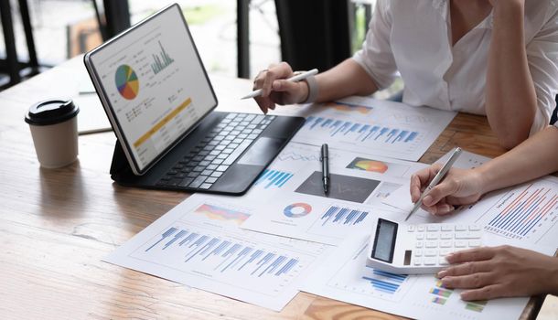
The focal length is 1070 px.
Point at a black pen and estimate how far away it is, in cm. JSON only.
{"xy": [325, 167], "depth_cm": 167.8}
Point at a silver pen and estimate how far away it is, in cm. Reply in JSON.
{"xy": [436, 179], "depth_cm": 157.6}
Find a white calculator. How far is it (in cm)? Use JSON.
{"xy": [418, 245], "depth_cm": 145.8}
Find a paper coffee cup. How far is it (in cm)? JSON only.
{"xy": [54, 132], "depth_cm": 172.2}
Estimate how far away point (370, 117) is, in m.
1.870
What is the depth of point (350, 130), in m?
1.819
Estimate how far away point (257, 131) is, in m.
1.826
